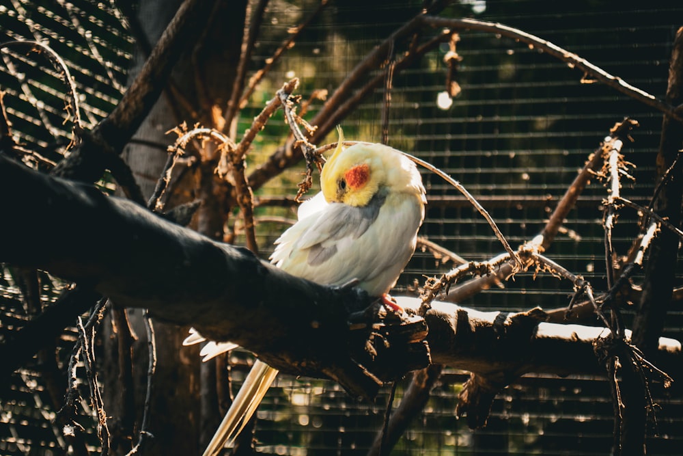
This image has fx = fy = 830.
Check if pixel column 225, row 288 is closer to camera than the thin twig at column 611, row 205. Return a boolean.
True

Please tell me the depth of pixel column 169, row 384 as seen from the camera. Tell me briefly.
Depth: 82cm.

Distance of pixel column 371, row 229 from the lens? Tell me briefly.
Estimated at 67cm.

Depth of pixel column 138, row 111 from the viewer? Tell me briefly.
60cm from the camera.

